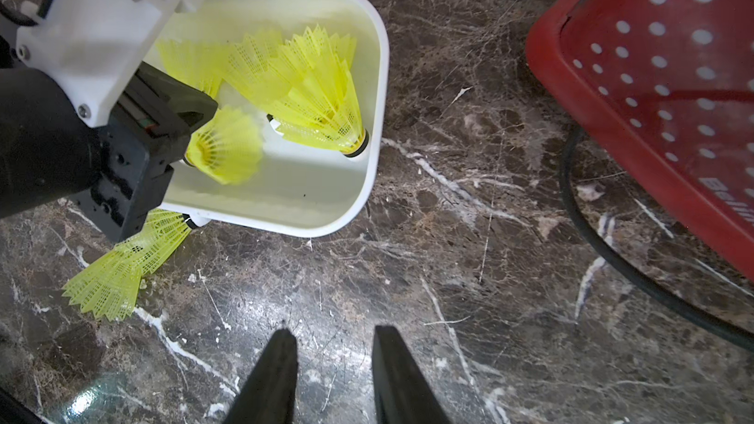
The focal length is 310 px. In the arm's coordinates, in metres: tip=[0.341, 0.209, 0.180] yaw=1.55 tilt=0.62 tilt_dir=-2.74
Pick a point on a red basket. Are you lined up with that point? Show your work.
Red basket: at (655, 49)
Where the gripper would land if lowered vertically: (393, 252)
Error right in the image: about 0.125 m
Error up in the image: about 0.104 m
Image right, in the arm's axes = (cos(yaw), sin(yaw)) = (cos(1.55), sin(1.55)) = (0.021, 1.000)
Image up, in the arm's axes = (-sin(yaw), cos(yaw)) = (-1.000, 0.021)
Move = error right * image right + error up * image up = 0.125 * (0.021, 1.000) + 0.104 * (-1.000, 0.021) = (-0.101, 0.127) m
Target = tip + move = (0.341, 0.209) + (-0.101, 0.127) = (0.240, 0.336) m
Length of the move = sqrt((-0.101)^2 + 0.127^2) = 0.162 m
Lined up (within 0.02 m)? 0.162 >= 0.02, so no
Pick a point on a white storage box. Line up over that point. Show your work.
White storage box: at (307, 192)
Where the gripper would land if lowered vertically: (393, 252)
Error right in the image: about -0.076 m
Error up in the image: about 0.045 m
Image right, in the arm's axes = (cos(yaw), sin(yaw)) = (cos(1.55), sin(1.55)) = (0.021, 1.000)
Image up, in the arm's axes = (-sin(yaw), cos(yaw)) = (-1.000, 0.021)
Move = error right * image right + error up * image up = -0.076 * (0.021, 1.000) + 0.045 * (-1.000, 0.021) = (-0.047, -0.075) m
Target = tip + move = (0.341, 0.209) + (-0.047, -0.075) = (0.294, 0.134) m
Length of the move = sqrt((-0.047)^2 + (-0.075)^2) = 0.089 m
Lined up to begin with (within 0.02 m)? 0.089 >= 0.02, so no
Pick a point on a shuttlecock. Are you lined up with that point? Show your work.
Shuttlecock: at (223, 153)
Where the gripper would land if lowered vertically: (393, 252)
Error right in the image: about -0.149 m
Error up in the image: about 0.077 m
Image right, in the arm's axes = (cos(yaw), sin(yaw)) = (cos(1.55), sin(1.55)) = (0.021, 1.000)
Image up, in the arm's axes = (-sin(yaw), cos(yaw)) = (-1.000, 0.021)
Move = error right * image right + error up * image up = -0.149 * (0.021, 1.000) + 0.077 * (-1.000, 0.021) = (-0.080, -0.147) m
Target = tip + move = (0.341, 0.209) + (-0.080, -0.147) = (0.261, 0.062) m
Length of the move = sqrt((-0.080)^2 + (-0.147)^2) = 0.167 m
Lined up (within 0.02 m)? 0.167 >= 0.02, so no
